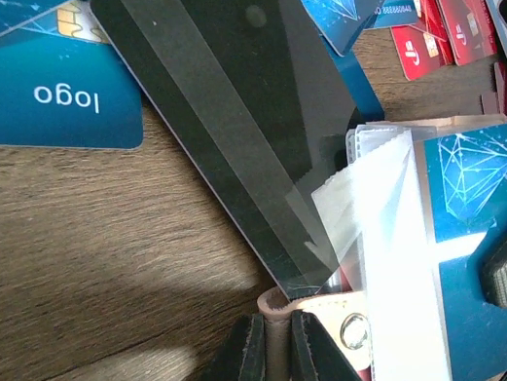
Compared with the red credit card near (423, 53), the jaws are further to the left in the image.
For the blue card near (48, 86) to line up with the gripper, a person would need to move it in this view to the right.
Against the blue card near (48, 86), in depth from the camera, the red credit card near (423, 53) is farther.
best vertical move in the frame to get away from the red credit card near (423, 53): down
